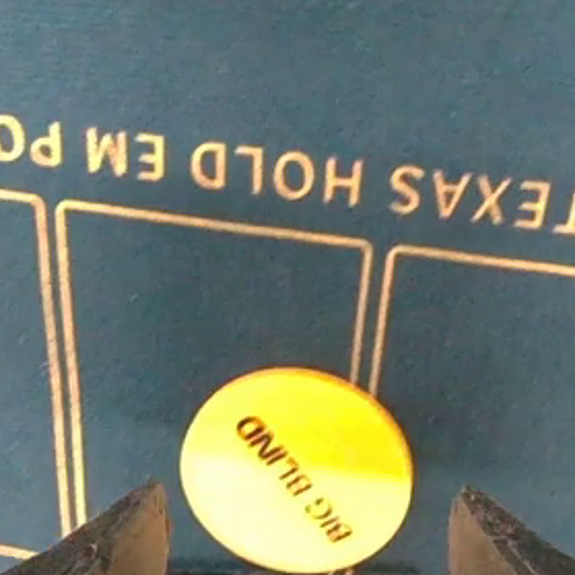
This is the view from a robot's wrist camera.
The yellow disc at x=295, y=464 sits 16.7 centimeters from the camera.
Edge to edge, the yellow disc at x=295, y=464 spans 4.9 centimeters.
